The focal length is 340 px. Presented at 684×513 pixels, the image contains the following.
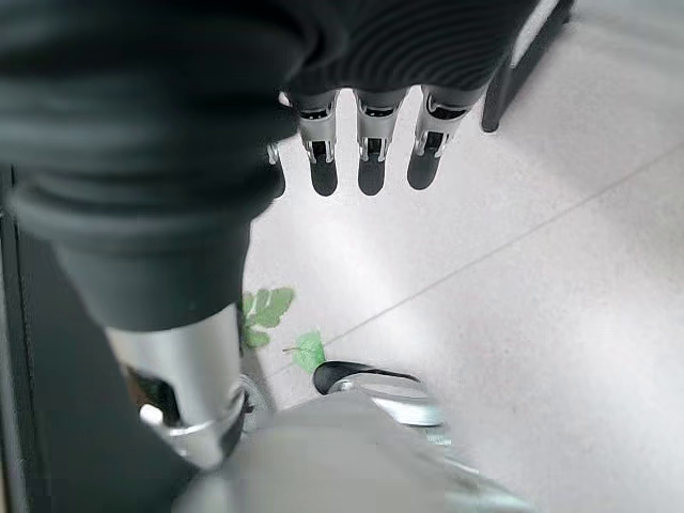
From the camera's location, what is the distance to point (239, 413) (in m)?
0.09

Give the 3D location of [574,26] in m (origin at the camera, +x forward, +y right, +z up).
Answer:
(0.677, 0.507, 0.505)

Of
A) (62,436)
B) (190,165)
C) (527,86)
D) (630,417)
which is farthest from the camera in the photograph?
(527,86)

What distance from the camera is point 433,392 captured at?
1.915ft

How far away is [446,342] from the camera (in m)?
0.60

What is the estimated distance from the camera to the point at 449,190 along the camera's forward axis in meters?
0.66

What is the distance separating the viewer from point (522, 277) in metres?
0.59

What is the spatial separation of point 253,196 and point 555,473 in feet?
2.18

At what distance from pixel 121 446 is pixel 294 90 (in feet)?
0.47

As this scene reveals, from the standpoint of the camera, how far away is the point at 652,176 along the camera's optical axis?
1.892 ft

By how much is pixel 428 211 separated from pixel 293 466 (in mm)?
604

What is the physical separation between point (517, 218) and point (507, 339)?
0.22 meters

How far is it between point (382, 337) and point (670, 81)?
714 mm

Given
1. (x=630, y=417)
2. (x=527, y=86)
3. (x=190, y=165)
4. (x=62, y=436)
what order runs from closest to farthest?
(x=190, y=165), (x=62, y=436), (x=630, y=417), (x=527, y=86)

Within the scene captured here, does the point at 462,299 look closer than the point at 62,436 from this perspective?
No

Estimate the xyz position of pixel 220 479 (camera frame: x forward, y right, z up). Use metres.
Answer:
(0.124, -0.039, -0.076)

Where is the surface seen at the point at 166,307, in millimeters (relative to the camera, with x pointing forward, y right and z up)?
(63, -30, -6)

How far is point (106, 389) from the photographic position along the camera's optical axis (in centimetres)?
14.1

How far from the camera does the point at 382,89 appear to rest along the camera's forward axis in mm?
89

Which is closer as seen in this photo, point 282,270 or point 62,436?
point 62,436

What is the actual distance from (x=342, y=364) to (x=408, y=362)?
120 millimetres

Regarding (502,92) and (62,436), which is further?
(502,92)

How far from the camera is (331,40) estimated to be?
0.207 feet
